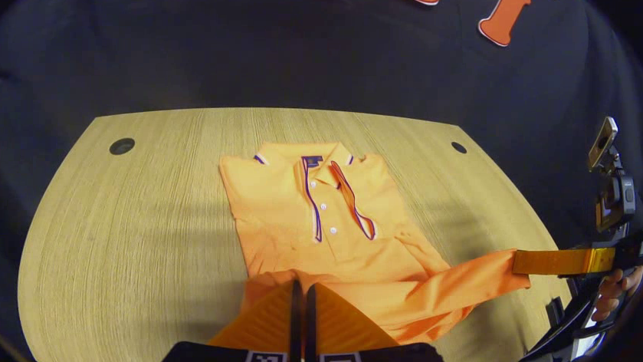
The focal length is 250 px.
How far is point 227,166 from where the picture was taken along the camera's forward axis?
1.229 ft

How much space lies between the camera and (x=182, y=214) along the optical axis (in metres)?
0.302

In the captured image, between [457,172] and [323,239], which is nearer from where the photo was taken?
[323,239]

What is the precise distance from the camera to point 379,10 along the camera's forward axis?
37.5 centimetres

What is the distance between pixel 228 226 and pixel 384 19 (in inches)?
20.78

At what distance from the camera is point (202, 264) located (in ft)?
0.832

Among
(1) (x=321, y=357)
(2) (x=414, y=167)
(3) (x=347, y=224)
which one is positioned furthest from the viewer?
(2) (x=414, y=167)

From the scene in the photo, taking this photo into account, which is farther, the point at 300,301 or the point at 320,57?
the point at 320,57

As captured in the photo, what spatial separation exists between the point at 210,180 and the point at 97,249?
8.67 inches

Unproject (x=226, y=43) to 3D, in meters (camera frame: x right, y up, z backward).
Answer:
(-0.183, 0.316, -0.393)

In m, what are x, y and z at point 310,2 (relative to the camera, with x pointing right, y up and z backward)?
(-0.011, 0.393, -0.357)

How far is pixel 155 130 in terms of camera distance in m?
0.431

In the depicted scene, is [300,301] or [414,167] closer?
[300,301]

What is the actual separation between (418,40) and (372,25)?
0.127 m

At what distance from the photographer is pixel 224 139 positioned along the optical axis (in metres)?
0.450

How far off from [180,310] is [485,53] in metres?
0.881

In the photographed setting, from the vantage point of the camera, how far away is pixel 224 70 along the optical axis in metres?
0.445

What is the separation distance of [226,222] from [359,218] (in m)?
0.191

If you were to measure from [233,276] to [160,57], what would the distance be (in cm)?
49.5

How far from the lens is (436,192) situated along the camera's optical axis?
0.471 m

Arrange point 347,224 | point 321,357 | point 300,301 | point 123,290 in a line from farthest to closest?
point 347,224 → point 123,290 → point 300,301 → point 321,357

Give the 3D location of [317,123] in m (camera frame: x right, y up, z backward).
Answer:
(-0.008, 0.154, -0.560)

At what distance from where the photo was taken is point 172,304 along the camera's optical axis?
20.4 cm
